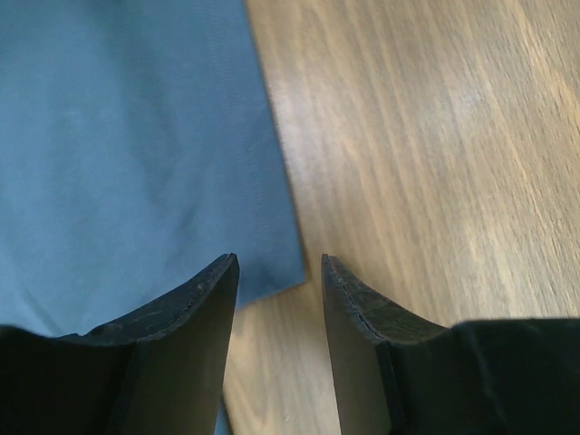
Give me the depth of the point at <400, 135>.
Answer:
14.8 centimeters
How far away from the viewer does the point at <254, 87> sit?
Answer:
16.1 centimeters
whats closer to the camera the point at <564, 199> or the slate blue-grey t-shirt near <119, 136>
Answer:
The point at <564, 199>
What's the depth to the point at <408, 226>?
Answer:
15.0 centimeters
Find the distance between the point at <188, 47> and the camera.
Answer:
16.7 centimeters
